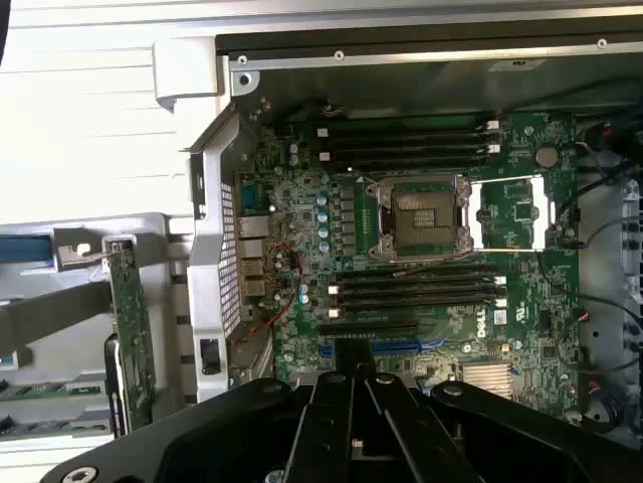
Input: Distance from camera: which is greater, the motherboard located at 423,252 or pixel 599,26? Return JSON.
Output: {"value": "motherboard located at 423,252"}
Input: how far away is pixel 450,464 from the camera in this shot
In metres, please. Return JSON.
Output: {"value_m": 0.071}
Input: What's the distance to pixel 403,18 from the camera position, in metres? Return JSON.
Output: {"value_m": 0.360}
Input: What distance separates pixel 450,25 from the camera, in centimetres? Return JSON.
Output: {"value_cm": 20.3}
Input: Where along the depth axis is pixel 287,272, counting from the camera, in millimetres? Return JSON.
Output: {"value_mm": 358}
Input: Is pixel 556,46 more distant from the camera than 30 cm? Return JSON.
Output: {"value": false}
